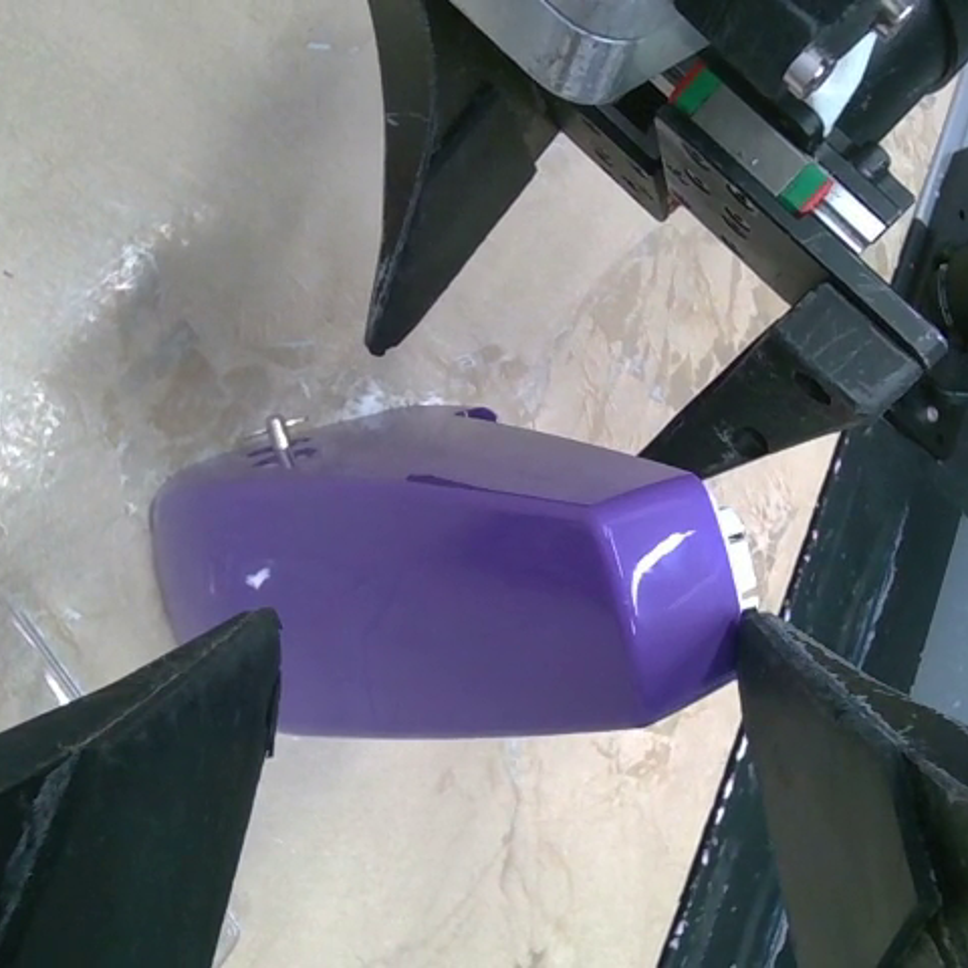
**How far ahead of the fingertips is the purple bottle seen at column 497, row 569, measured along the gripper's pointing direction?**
1.1 centimeters

